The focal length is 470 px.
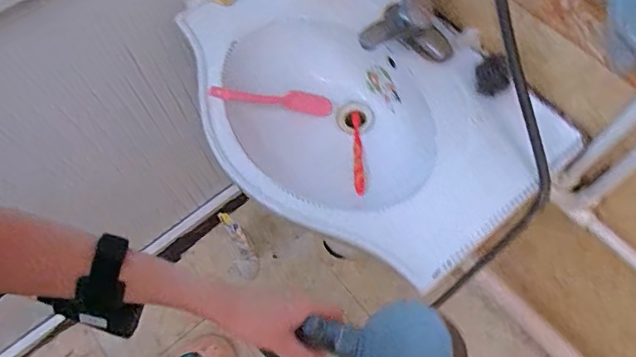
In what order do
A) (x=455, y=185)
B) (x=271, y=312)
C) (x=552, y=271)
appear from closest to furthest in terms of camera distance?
(x=455, y=185)
(x=552, y=271)
(x=271, y=312)

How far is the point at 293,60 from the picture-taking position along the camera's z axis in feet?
2.68

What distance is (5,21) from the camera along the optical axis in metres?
0.65

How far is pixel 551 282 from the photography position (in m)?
1.01

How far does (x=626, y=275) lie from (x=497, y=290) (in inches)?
19.51

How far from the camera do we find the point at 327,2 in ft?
2.69

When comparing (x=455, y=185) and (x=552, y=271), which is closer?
(x=455, y=185)

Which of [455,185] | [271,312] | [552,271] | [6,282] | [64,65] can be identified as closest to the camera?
[6,282]

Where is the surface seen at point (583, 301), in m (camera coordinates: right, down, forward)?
(0.542, 0.248, 0.971)

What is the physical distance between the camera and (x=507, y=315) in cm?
126.7

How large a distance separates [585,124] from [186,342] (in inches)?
41.16

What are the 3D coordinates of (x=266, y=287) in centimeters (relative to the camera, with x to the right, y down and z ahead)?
(-14.6, 31.2, 140.0)

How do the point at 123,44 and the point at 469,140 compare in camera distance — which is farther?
the point at 123,44

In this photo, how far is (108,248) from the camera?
40.3cm

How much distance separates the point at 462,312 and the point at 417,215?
751mm

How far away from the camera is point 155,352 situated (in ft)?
4.09

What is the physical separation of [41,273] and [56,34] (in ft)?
1.48

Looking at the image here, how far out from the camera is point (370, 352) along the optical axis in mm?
399

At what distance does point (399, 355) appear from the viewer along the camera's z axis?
1.255ft

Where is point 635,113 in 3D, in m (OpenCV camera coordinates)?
(0.385, -0.079, 0.559)

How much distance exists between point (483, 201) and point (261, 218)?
89.5 cm

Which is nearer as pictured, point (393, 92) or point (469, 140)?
point (469, 140)

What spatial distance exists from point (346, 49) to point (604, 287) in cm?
65.1
